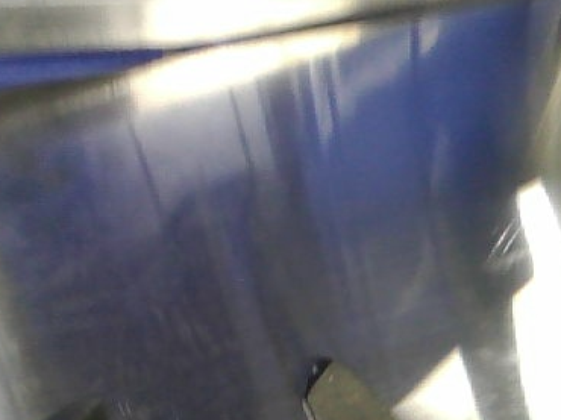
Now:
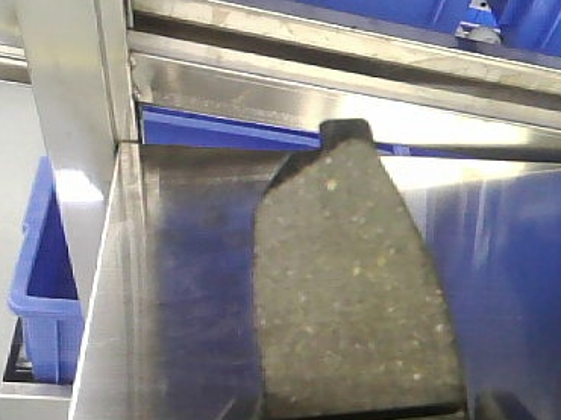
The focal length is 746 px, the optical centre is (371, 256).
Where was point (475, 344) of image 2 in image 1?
[339, 220]
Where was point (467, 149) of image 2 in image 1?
[282, 30]
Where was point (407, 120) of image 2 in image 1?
[210, 12]
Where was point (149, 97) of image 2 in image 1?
out of view
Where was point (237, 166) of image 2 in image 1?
[39, 103]
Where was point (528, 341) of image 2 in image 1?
[389, 203]
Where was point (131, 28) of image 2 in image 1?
out of view
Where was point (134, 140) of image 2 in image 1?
out of view
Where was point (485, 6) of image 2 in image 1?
out of view
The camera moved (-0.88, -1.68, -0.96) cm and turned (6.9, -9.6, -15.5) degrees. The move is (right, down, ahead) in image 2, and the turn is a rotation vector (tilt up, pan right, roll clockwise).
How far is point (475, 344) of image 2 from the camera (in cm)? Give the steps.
Same point in image 1: (339, 220)
Lens distortion: small
Corrected for the turn = (339, 220) rotated by (-6.9, 9.6, 15.5) degrees = (462, 319)
Parallax in y = 319 - 344 = -25 px
Pixels from centre = 319 - 256 = 63 px
Depth = (focal length · move down - pixels from centre · move ahead) / parallax = (746 · (-1.68) - 63 · (-0.96)) / (-25) = (-1253.28 - (-60.48)) / (-25) = -1192.8 / (-25) = 47.7 cm
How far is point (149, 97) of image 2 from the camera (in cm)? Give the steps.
Same point in image 1: out of view, so can't triangulate
Estimated depth ≈ 53.8 cm
